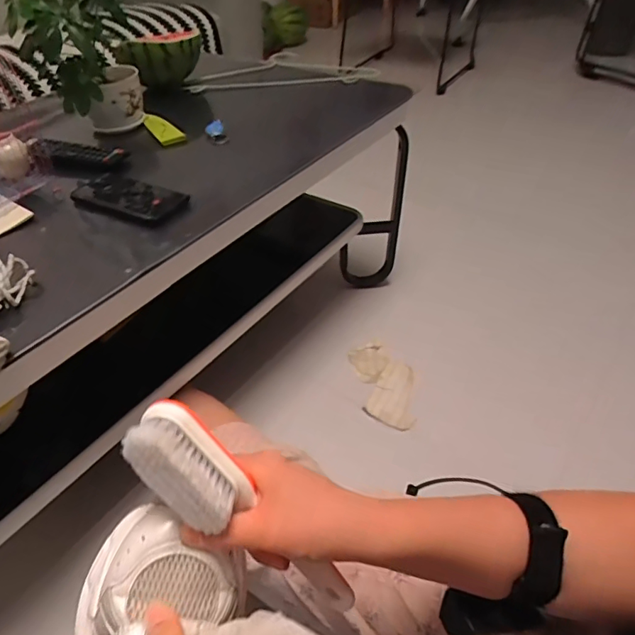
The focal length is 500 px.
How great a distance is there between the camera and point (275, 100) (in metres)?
1.147

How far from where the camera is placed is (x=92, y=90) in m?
0.746

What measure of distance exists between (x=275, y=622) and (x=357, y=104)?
1.078 m

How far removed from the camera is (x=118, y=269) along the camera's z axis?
0.809 meters

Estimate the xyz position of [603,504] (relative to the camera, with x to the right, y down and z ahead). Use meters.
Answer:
(0.196, 0.131, 0.368)

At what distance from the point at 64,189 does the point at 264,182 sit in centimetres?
75.4

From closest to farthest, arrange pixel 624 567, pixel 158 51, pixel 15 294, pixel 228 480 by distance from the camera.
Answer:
pixel 228 480, pixel 624 567, pixel 15 294, pixel 158 51

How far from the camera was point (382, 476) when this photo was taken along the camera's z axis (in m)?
0.909

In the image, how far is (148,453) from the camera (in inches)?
10.79

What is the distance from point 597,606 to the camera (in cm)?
33.7

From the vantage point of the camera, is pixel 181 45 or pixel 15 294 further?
pixel 181 45

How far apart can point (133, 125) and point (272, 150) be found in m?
0.516

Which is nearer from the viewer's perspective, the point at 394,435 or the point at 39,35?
the point at 39,35

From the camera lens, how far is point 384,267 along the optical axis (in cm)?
128.7

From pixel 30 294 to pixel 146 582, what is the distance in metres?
0.383

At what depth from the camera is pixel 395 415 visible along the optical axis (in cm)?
98.2

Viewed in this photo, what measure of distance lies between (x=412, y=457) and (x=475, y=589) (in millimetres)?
593

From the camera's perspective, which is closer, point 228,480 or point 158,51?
point 228,480

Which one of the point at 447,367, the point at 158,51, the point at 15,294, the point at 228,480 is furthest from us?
the point at 447,367

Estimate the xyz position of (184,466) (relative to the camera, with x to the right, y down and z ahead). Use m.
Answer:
(-0.078, 0.086, 0.276)

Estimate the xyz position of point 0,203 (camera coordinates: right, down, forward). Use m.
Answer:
(-0.445, -0.161, 0.658)

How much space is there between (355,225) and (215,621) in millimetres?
974

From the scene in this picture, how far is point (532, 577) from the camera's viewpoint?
1.097 feet
